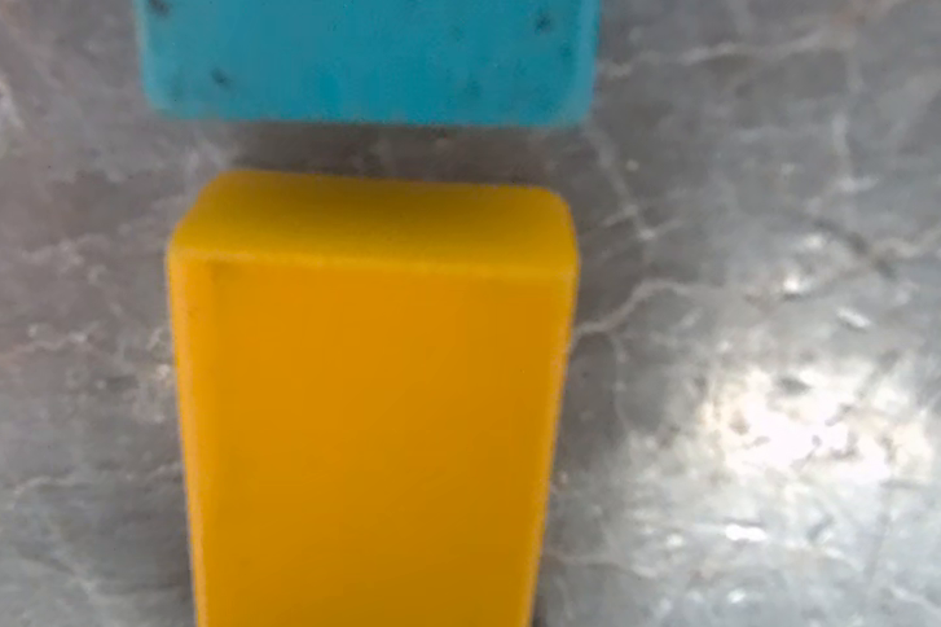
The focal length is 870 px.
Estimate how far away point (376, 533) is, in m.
0.071
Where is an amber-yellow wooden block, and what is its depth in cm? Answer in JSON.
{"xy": [373, 310], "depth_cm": 6.3}
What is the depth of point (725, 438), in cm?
8.0
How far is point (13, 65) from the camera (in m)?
0.074
